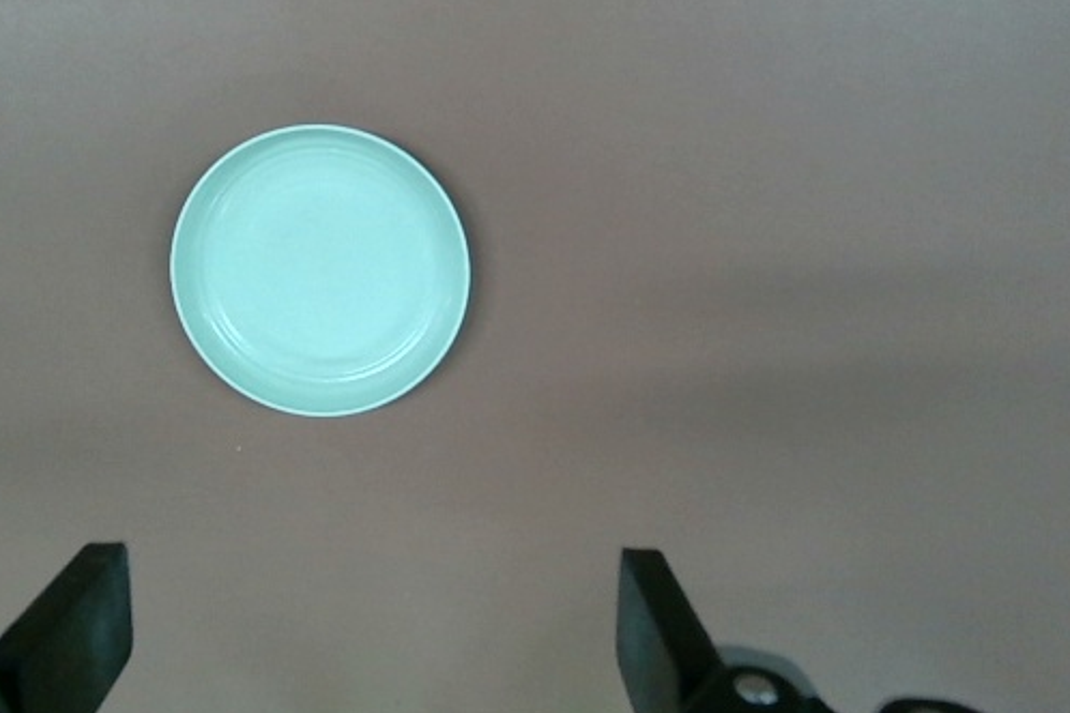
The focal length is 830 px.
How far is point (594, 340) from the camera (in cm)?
58.6
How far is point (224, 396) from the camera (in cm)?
60.0
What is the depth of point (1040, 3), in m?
0.535
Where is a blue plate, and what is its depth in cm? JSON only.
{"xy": [319, 256], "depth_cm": 57.3}
